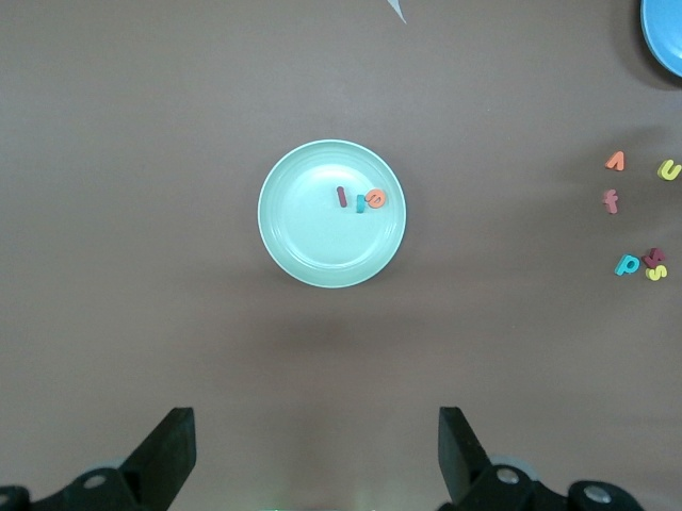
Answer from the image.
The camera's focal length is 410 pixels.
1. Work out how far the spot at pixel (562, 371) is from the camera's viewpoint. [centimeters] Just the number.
62.1
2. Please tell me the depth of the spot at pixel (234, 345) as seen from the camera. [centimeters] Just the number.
61.1
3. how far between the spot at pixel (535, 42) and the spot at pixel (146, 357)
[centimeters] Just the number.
69.7
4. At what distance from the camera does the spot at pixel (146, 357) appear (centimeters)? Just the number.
61.5
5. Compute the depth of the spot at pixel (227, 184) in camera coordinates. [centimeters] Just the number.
56.5
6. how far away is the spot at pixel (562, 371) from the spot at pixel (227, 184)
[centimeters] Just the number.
56.3
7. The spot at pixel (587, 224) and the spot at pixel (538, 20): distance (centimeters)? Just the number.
27.8
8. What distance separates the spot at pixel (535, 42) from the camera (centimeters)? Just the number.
53.0
